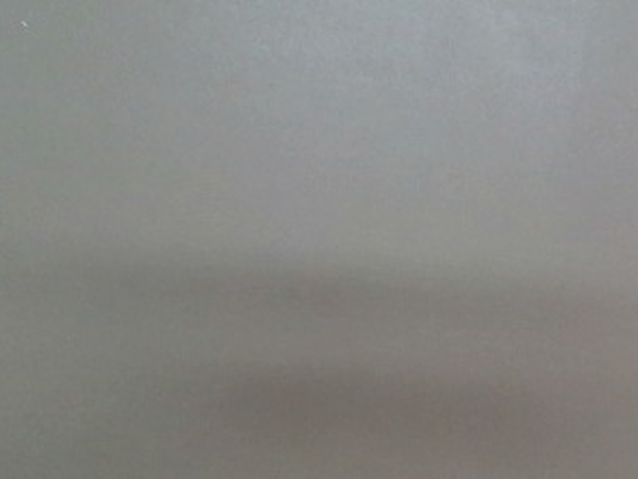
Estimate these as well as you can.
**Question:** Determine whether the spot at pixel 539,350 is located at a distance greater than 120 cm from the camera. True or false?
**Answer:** false

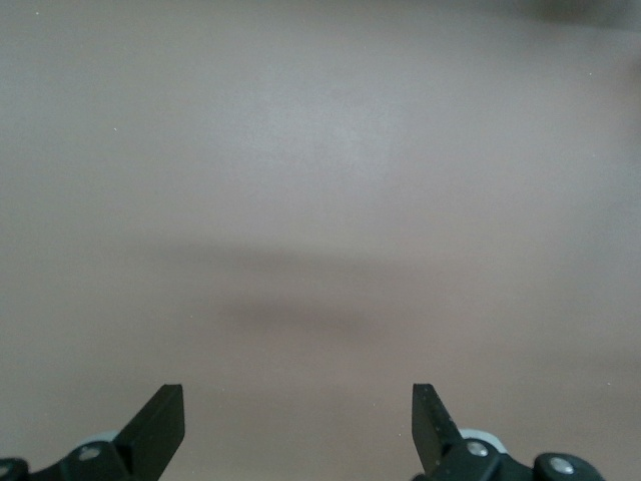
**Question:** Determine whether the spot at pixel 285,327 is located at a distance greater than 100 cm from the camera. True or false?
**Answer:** false

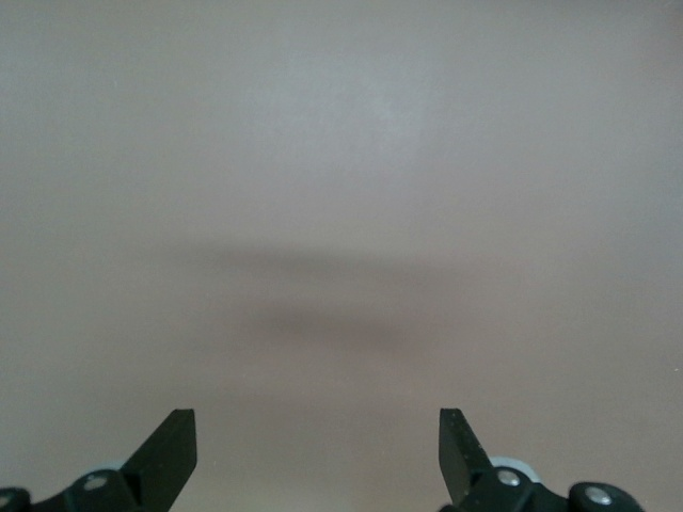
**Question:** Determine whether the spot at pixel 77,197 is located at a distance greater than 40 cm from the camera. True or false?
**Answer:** true

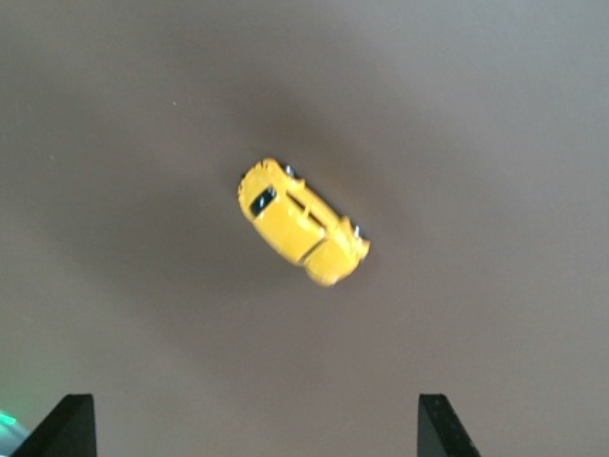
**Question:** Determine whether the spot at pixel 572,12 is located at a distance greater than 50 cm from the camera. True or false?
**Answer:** false

